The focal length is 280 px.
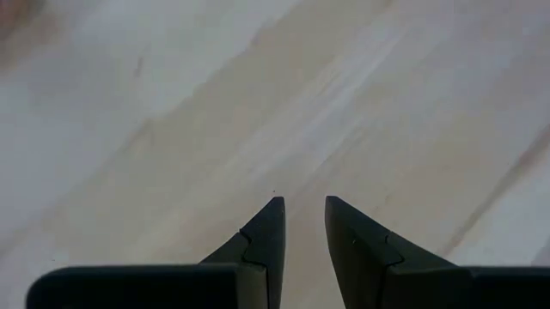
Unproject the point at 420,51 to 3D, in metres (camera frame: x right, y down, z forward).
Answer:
(0.102, -0.075, 0.197)

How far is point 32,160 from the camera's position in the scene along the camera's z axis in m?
0.175

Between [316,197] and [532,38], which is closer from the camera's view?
[316,197]

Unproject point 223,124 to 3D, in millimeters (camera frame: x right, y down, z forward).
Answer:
(-36, -22, 184)

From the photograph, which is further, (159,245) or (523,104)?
(523,104)

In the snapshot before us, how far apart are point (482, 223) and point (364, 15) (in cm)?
16.4

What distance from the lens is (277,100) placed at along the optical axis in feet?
0.615

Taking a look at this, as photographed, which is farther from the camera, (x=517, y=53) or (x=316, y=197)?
(x=517, y=53)

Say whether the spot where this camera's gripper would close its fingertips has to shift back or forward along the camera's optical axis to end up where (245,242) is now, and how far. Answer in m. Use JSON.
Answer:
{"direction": "back", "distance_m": 0.041}

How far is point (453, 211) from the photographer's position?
0.182m

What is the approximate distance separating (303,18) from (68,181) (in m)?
0.191

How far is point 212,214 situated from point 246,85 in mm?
88

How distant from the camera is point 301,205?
0.585 feet

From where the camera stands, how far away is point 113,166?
0.177 m

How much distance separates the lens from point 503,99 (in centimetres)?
19.4

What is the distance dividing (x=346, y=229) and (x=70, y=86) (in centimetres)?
20.0

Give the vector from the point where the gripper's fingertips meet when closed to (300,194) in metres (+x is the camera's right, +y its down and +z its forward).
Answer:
(0.005, 0.005, 0.070)

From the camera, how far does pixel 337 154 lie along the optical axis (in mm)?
184

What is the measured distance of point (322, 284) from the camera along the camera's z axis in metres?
0.172

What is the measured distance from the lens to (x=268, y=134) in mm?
184

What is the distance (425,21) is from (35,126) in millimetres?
277

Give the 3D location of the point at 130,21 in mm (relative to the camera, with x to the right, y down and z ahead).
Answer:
(-102, -94, 191)

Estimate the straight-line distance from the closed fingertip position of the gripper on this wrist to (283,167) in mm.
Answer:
73

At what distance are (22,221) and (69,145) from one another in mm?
53

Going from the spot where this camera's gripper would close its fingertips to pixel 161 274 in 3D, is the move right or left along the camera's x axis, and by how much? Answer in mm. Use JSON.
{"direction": "left", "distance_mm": 25}
